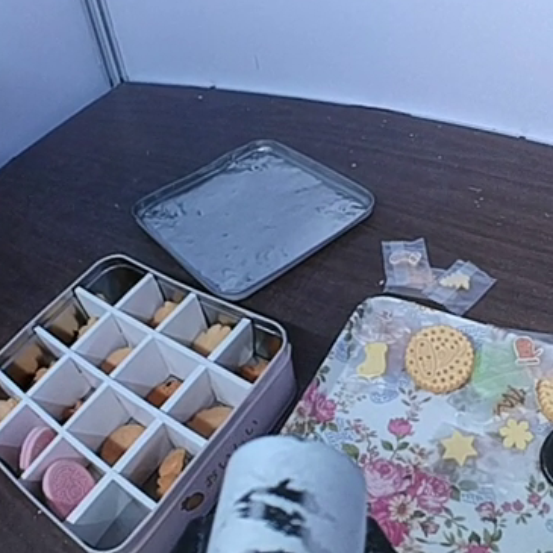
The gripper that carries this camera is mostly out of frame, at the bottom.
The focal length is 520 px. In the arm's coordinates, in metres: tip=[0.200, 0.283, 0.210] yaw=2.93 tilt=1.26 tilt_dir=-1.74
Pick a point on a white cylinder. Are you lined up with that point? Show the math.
White cylinder: pixel (287, 547)
Going straight down, the gripper lands at: (284, 539)
Offset right in the image ≈ 0.004 m
Offset up in the image ≈ -0.010 m
Image right, in the arm's axes = (cos(yaw), sin(yaw)) = (cos(2.93), sin(2.93)) = (-0.978, 0.210)
Image up, in the arm's axes = (-sin(yaw), cos(yaw)) = (-0.210, -0.978)
Move = offset right * image right + offset up * image up = 0.004 * (-0.978, 0.210) + (-0.010) * (-0.210, -0.978) = (-0.002, 0.011) m
Goal = tip + move = (0.200, 0.283) + (-0.002, 0.011) = (0.198, 0.294) m
Distance to move = sqrt((-0.002)^2 + 0.011^2) = 0.011 m
Lined up (within 0.02 m)? 0.011 < 0.02, so yes
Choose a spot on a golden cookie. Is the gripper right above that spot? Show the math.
Golden cookie: pixel (438, 352)
Going straight down, the gripper lands at: (284, 539)
Offset right in the image ≈ 0.081 m
Offset up in the image ≈ 0.179 m
Image right, in the arm's axes = (cos(yaw), sin(yaw)) = (cos(2.93), sin(2.93)) = (-0.978, 0.210)
Image up, in the arm's axes = (-sin(yaw), cos(yaw)) = (-0.210, -0.978)
Move = offset right * image right + offset up * image up = 0.081 * (-0.978, 0.210) + 0.179 * (-0.210, -0.978) = (-0.117, -0.158) m
Goal = tip + move = (0.200, 0.283) + (-0.117, -0.158) = (0.083, 0.125) m
Distance to move = sqrt((-0.117)^2 + (-0.158)^2) = 0.197 m
Lined up (within 0.02 m)? 0.197 >= 0.02, so no
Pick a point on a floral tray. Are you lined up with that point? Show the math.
Floral tray: pixel (502, 549)
Going straight down, the gripper lands at: (284, 539)
Offset right in the image ≈ 0.097 m
Offset up in the image ≈ 0.040 m
Image right, in the arm's axes = (cos(yaw), sin(yaw)) = (cos(2.93), sin(2.93)) = (-0.978, 0.210)
Image up, in the arm's axes = (-sin(yaw), cos(yaw)) = (-0.210, -0.978)
Move = offset right * image right + offset up * image up = 0.097 * (-0.978, 0.210) + 0.040 * (-0.210, -0.978) = (-0.103, -0.019) m
Goal = tip + move = (0.200, 0.283) + (-0.103, -0.019) = (0.097, 0.264) m
Distance to move = sqrt((-0.103)^2 + (-0.019)^2) = 0.105 m
Lined up (within 0.02 m)? 0.105 >= 0.02, so no
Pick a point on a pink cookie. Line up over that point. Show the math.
Pink cookie: pixel (67, 481)
Going straight down, the gripper lands at: (284, 539)
Offset right in the image ≈ -0.158 m
Offset up in the image ≈ 0.088 m
Image right, in the arm's axes = (cos(yaw), sin(yaw)) = (cos(2.93), sin(2.93)) = (-0.978, 0.210)
Image up, in the arm's axes = (-sin(yaw), cos(yaw)) = (-0.210, -0.978)
Move = offset right * image right + offset up * image up = -0.158 * (-0.978, 0.210) + 0.088 * (-0.210, -0.978) = (0.136, -0.119) m
Goal = tip + move = (0.200, 0.283) + (0.136, -0.119) = (0.336, 0.164) m
Distance to move = sqrt(0.136^2 + (-0.119)^2) = 0.181 m
Lined up to begin with (within 0.02 m)? 0.181 >= 0.02, so no
